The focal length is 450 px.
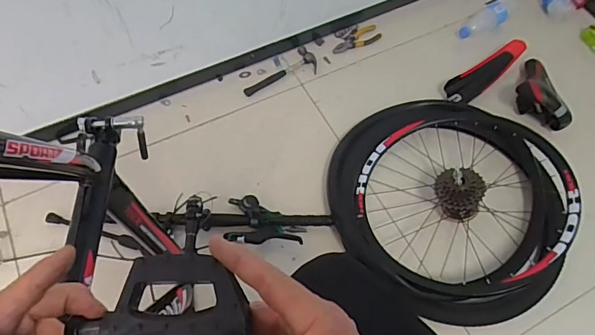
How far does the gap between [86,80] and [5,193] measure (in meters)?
0.334

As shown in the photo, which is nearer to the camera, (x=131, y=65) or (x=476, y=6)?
(x=131, y=65)

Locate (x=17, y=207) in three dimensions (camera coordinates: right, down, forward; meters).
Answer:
(-0.649, 0.092, 1.041)

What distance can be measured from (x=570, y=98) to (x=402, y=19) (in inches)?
20.65

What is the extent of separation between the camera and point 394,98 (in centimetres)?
119.9

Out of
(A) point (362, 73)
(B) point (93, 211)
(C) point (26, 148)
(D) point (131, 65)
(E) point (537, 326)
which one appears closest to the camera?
(C) point (26, 148)

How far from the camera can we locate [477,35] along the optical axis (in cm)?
129.9

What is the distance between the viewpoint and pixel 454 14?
4.349 ft

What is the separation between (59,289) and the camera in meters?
0.290

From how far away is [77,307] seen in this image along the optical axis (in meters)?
0.292

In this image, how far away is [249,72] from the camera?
1.236 metres

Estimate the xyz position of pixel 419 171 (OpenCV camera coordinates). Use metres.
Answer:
(0.293, 0.010, 1.079)

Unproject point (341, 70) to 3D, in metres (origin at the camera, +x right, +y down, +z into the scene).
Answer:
(0.123, -0.271, 1.249)

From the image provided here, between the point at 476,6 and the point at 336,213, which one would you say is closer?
the point at 336,213

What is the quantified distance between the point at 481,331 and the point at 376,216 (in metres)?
0.325

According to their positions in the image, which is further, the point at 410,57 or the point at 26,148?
the point at 410,57

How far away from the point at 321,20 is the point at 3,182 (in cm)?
90.5

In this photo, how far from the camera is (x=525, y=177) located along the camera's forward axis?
41.59 inches

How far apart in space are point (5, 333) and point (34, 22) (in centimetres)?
81.0

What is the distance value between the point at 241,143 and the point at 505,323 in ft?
2.363

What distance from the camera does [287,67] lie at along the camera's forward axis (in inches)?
48.91

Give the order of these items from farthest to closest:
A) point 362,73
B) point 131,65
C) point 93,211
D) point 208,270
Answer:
1. point 362,73
2. point 131,65
3. point 93,211
4. point 208,270

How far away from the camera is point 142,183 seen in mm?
1066
